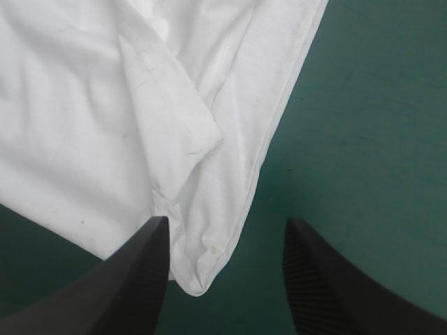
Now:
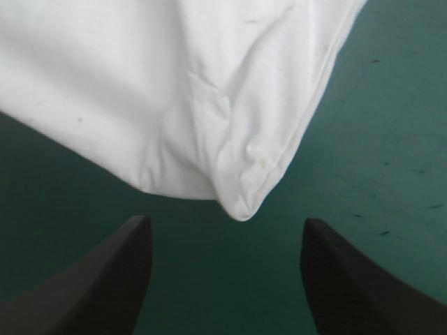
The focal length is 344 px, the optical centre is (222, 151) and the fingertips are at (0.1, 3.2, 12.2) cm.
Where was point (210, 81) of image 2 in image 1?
[164, 195]
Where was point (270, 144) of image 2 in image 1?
[219, 234]
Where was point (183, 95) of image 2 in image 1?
[152, 203]
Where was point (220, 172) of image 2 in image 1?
[175, 259]
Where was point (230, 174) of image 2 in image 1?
[184, 260]
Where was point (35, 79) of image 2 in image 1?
[52, 195]
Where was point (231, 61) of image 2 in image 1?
[178, 180]
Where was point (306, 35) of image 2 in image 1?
[237, 155]
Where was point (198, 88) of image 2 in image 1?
[157, 200]
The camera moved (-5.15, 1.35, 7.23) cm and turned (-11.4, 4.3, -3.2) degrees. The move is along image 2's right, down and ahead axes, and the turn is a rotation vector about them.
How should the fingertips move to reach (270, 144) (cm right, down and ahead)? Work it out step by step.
Same point in image 1: (219, 234)
Lens distortion: small
Corrected for the turn = (219, 234) rotated by (11.4, -4.3, 3.2) degrees = (191, 163)
Shift in x = 191 - 270 = -79 px
Pixels from centre = 191 - 222 = -31 px
Depth = (focal length * move right - pixels from centre * move ahead) / shift = (344 * (-5.15) - (-31) * 7.23) / (-79) = (-1771.6 - (-224.13)) / (-79) = -1547.47 / (-79) = 19.6 cm
Right of the camera = (x - centre x) * depth / focal length = (270 - 222) * 19.6 / 344 = 2.7 cm
Down from the camera = (y - centre y) * depth / focal length = (144 - 151) * 19.6 / 344 = -0.4 cm
From the fingertips = (right, down, depth) - fingertips = (2.7, -0.4, 19.6) - (0.1, 3.2, 12.2) = (2.6, -3.6, 7.4) cm
Between the fingers? no
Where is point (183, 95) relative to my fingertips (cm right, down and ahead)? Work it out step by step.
Same point in image 1: (152, 203)
Lens distortion: small
Corrected for the turn = (152, 203) rotated by (11.4, -4.3, 3.2) degrees = (124, 130)
Shift in x = 124 - 183 = -59 px
Pixels from centre = 124 - 222 = -98 px
Depth = (focal length * move right - pixels from centre * move ahead) / shift = (344 * (-5.15) - (-98) * 7.23) / (-59) = (-1771.6 - (-708.54)) / (-59) = -1063.06 / (-59) = 18.0 cm
Right of the camera = (x - centre x) * depth / focal length = (183 - 222) * 18.0 / 344 = -2.0 cm
Down from the camera = (y - centre y) * depth / focal length = (95 - 151) * 18.0 / 344 = -2.9 cm
From the fingertips = (right, down, depth) - fingertips = (-2.0, -2.9, 18.0) - (0.1, 3.2, 12.2) = (-2.1, -6.1, 5.8) cm
Between the fingers? no
